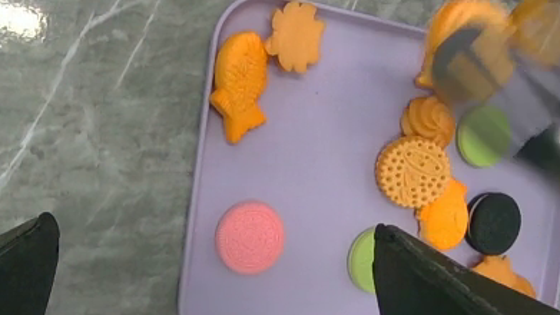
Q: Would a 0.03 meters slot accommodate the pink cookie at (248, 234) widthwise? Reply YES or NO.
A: NO
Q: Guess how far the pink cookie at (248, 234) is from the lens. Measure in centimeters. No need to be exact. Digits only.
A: 34
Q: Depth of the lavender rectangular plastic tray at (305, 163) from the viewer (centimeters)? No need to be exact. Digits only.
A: 36
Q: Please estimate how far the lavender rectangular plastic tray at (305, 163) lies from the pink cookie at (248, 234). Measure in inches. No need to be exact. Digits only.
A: 2
